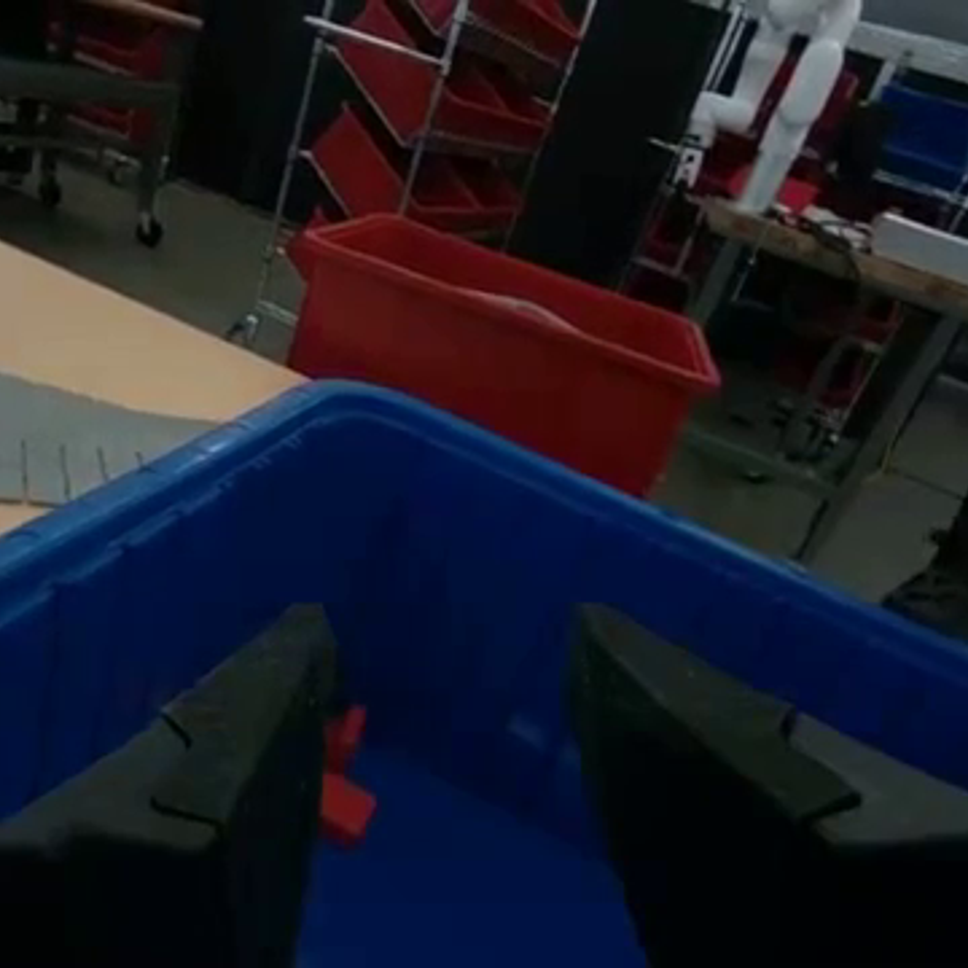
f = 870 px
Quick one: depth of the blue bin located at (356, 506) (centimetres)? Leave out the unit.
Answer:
45.7
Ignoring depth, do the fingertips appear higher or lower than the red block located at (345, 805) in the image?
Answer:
higher
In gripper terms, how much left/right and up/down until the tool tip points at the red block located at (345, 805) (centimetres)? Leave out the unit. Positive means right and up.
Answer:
(-2.5, -25.1)
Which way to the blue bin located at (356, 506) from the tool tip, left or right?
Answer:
left
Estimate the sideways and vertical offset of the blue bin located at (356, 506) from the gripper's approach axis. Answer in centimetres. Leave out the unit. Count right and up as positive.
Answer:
(-1.9, -10.8)
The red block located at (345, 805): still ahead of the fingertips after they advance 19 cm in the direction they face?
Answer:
yes
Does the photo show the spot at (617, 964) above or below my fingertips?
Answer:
below
